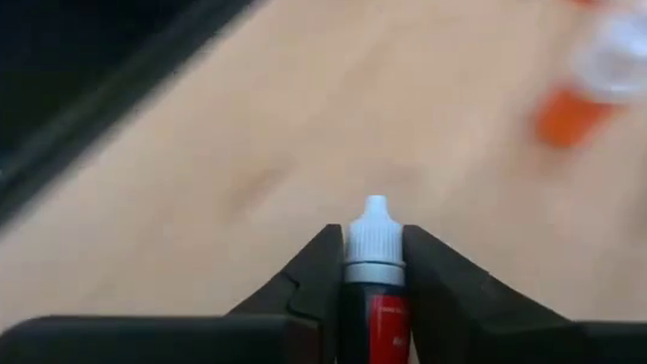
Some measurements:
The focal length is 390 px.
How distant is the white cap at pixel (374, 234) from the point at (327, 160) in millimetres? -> 36 mm
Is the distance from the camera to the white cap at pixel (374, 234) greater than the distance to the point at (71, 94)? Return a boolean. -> false
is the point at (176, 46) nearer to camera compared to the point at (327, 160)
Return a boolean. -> false
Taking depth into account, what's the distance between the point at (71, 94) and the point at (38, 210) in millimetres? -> 44 mm
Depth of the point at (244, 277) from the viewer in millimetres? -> 111 mm
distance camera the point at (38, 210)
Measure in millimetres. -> 124 mm
